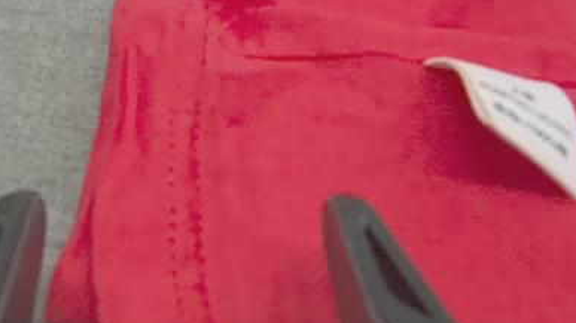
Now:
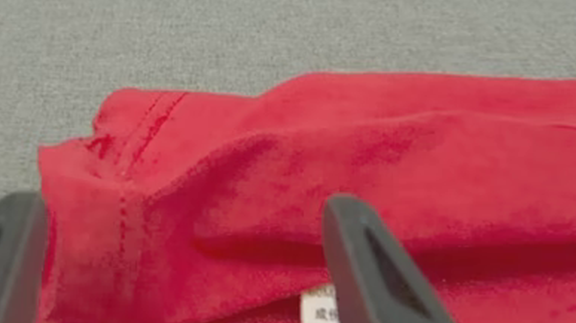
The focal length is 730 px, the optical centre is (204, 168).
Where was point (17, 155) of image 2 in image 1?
[86, 62]
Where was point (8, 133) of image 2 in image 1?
[73, 25]
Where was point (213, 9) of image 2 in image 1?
out of view
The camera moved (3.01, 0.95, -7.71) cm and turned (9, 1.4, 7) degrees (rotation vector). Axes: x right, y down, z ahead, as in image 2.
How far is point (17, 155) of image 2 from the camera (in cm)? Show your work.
In image 1: (86, 62)
Lens distortion: small
Without the rotation = (86, 62) rotated by (-9, -1.4, -7) degrees = (64, 193)
Parallax in x = 64 - 17 = 47 px
Pixels from centre = 64 - 204 = -140 px
Depth = (focal length * move right - pixels from centre * move ahead) / parallax = (730 * 3.01 - (-140) * (-7.71)) / 47 = (2197.3 - 1079.4) / 47 = 1117.9 / 47 = 23.8 cm
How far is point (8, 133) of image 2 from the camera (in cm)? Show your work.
In image 1: (73, 25)
Lens distortion: small
Without the rotation = (73, 25) rotated by (-9, -1.4, -7) degrees = (47, 159)
Parallax in x = 47 - 8 = 39 px
Pixels from centre = 47 - 204 = -157 px
Depth = (focal length * move right - pixels from centre * move ahead) / parallax = (730 * 3.01 - (-157) * (-7.71)) / 39 = (2197.3 - 1210.47) / 39 = 986.83 / 39 = 25.3 cm
